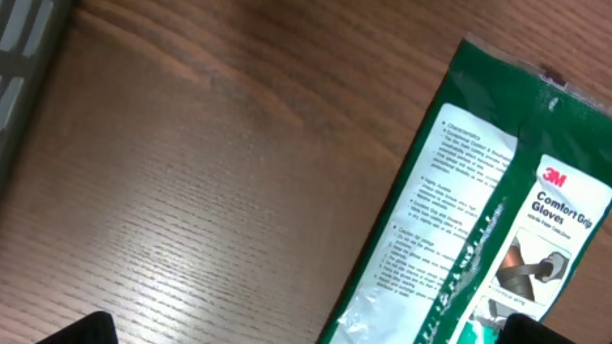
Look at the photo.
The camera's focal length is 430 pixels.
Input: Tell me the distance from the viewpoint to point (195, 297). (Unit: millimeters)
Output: 253 millimeters
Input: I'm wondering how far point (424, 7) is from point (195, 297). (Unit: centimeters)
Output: 21.9 centimeters
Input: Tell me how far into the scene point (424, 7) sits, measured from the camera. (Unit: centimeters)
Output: 25.2 centimeters
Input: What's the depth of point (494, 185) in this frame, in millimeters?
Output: 255 millimeters
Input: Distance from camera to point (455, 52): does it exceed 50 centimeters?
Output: no
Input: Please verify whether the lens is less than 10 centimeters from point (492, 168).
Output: no
